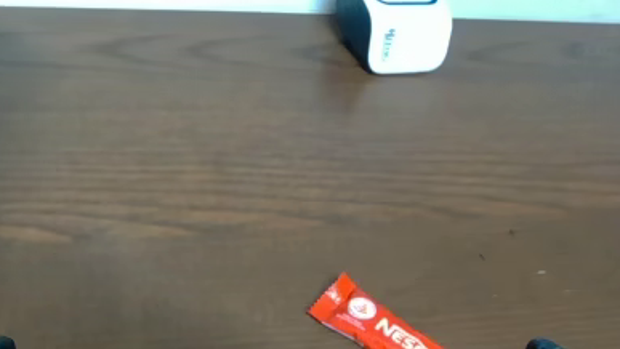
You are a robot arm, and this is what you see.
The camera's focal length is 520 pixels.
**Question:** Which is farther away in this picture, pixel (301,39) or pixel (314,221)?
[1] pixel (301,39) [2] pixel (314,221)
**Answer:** [1]

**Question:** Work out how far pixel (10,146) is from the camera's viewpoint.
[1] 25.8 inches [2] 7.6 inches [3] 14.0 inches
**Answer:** [3]

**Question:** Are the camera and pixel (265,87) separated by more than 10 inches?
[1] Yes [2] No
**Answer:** [1]

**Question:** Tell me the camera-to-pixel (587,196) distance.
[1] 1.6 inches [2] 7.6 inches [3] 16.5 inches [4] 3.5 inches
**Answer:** [3]

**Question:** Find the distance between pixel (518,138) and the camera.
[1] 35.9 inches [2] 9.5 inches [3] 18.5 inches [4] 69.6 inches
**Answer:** [3]

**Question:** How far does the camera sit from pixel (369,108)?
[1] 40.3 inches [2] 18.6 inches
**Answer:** [2]

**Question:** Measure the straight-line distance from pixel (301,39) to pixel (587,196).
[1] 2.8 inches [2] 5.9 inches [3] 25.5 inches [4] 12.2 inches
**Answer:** [4]

